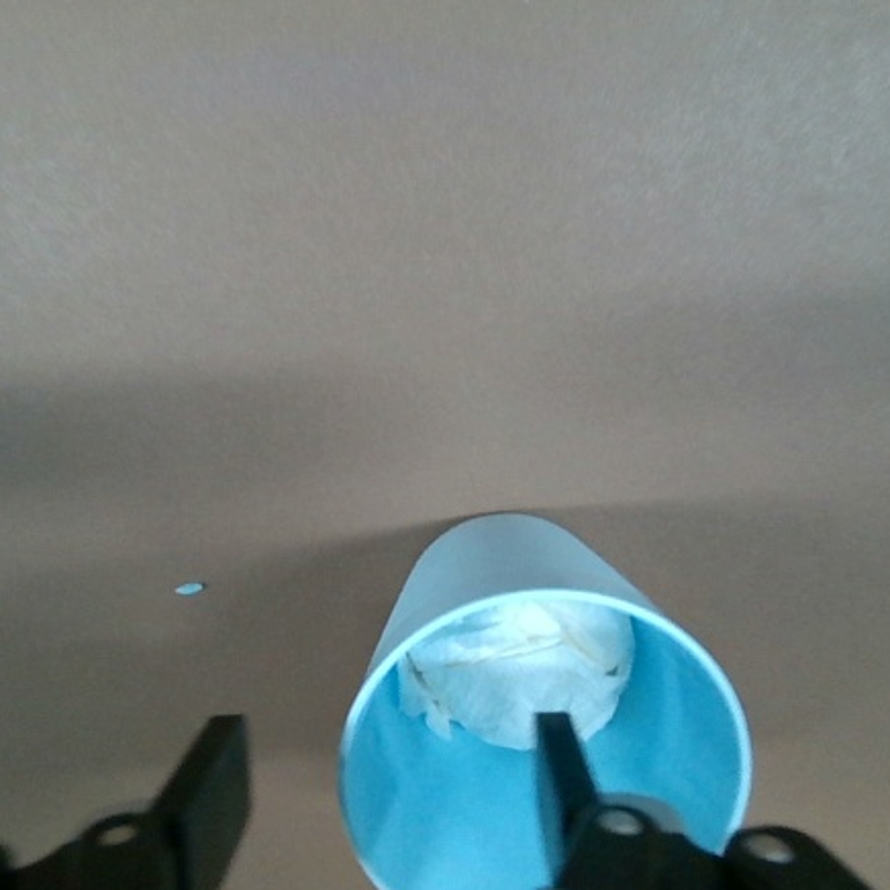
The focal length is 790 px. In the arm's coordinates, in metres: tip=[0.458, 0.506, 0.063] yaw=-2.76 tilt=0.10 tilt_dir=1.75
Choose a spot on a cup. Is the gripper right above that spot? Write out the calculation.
Cup: pixel (441, 811)
Going straight down, the gripper lands at: (403, 655)
Gap right in the picture ≈ 0.010 m
Gap up in the picture ≈ -0.026 m
Picture right, in the arm's axes = (cos(yaw), sin(yaw)) = (cos(-2.76), sin(-2.76)) = (-0.928, -0.372)
Picture up, in the arm's axes = (-sin(yaw), cos(yaw)) = (0.372, -0.928)
Move = gap right × picture right + gap up × picture up = 0.010 × (-0.928, -0.372) + (-0.026) × (0.372, -0.928) = (-0.019, 0.020) m
Target = tip + move = (0.458, 0.506) + (-0.019, 0.020) = (0.439, 0.526) m
Length of the move = √((-0.019)² + 0.020²) = 0.028 m
Lined up (within 0.02 m)? 0.028 ≥ 0.02, so no
